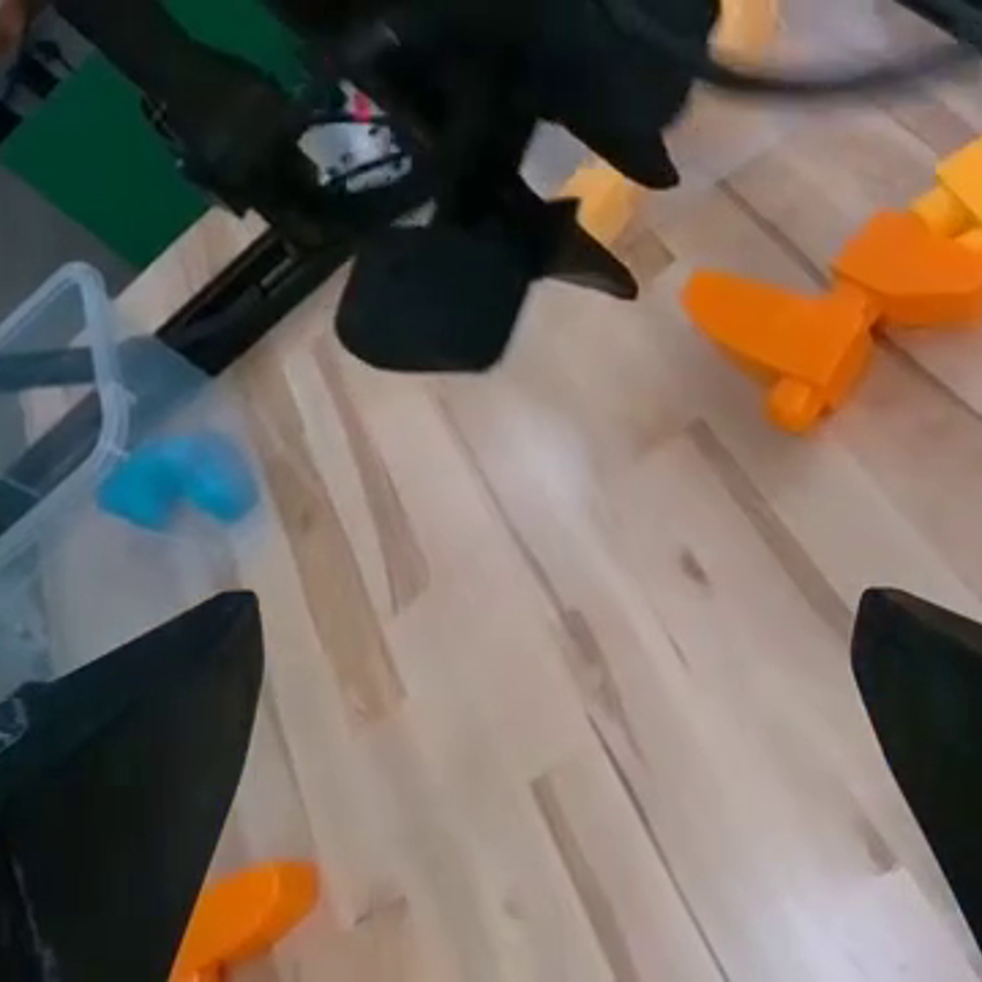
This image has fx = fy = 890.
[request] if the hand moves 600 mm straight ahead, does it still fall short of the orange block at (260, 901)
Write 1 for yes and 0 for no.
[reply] 0
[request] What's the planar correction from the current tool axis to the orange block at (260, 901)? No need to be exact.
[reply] Left by 134 mm; down by 311 mm.
